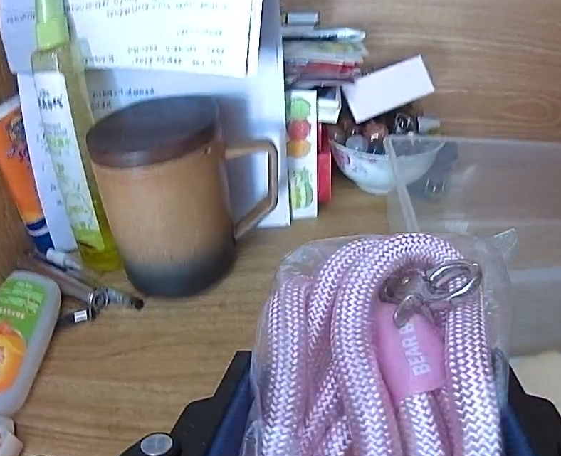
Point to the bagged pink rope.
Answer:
(382,415)

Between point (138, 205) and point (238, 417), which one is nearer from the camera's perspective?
point (238, 417)

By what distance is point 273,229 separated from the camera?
328 millimetres

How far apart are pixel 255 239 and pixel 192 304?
2.91 inches

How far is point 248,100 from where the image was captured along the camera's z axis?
26.5cm

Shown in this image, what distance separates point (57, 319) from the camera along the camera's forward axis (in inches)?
10.11

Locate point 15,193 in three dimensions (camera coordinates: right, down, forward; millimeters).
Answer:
(-196, -28, 279)

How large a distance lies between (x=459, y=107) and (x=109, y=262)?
1.085 feet

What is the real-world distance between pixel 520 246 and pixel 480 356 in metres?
0.24

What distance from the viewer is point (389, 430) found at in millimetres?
85

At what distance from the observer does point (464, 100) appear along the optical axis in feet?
1.24

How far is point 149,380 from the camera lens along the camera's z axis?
224mm

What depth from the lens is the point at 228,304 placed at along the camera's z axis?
10.59 inches

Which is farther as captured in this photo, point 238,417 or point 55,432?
point 55,432

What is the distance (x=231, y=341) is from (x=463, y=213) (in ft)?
0.66

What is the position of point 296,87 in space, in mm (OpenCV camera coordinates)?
(8, -93, 281)

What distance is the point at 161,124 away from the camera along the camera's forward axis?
23.3 cm

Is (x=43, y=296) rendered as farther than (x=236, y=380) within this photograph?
Yes
